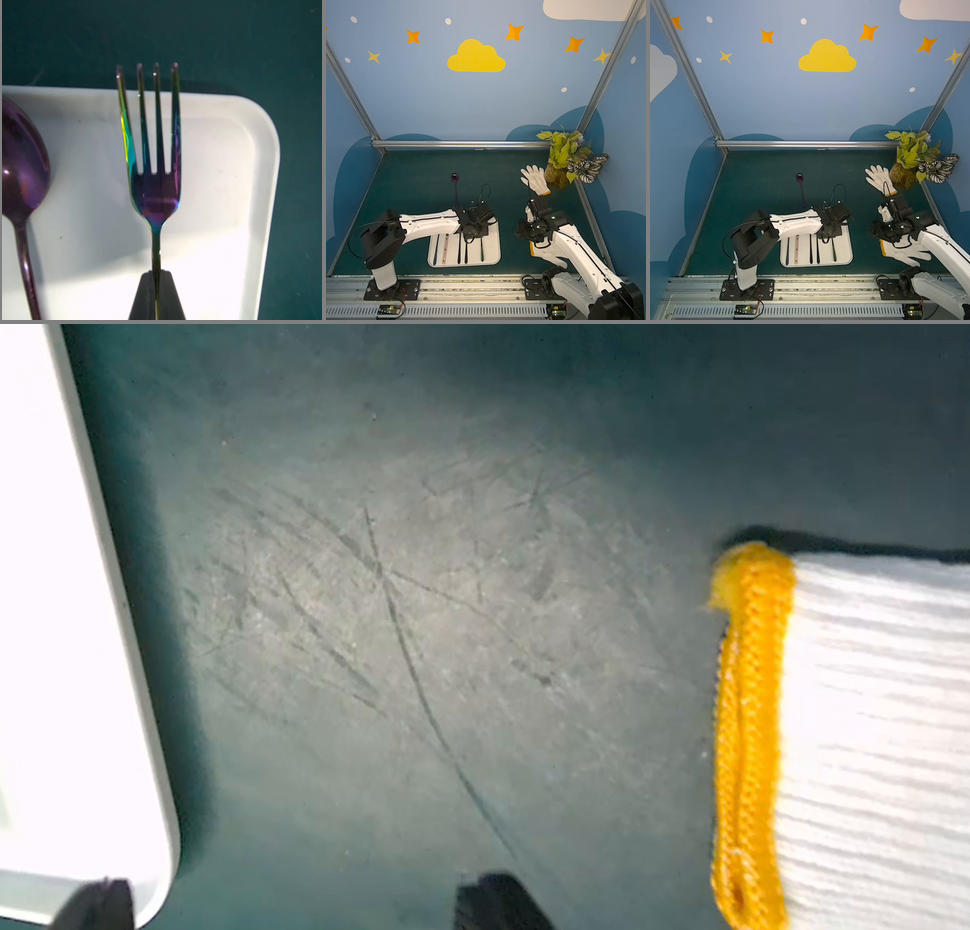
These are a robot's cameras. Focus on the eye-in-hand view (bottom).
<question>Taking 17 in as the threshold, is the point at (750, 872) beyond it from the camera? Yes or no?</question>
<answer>No</answer>
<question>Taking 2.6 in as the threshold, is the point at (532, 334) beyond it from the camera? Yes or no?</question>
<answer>Yes</answer>
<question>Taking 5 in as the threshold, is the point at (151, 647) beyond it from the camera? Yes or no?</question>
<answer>Yes</answer>
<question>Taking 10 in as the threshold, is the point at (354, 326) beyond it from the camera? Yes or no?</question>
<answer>No</answer>
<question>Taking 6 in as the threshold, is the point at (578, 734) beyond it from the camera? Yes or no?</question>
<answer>Yes</answer>
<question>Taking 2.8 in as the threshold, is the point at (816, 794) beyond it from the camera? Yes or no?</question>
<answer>Yes</answer>
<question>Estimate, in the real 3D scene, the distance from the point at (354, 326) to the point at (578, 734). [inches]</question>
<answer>3.9 in</answer>
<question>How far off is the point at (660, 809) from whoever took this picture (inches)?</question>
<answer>7.5 in</answer>
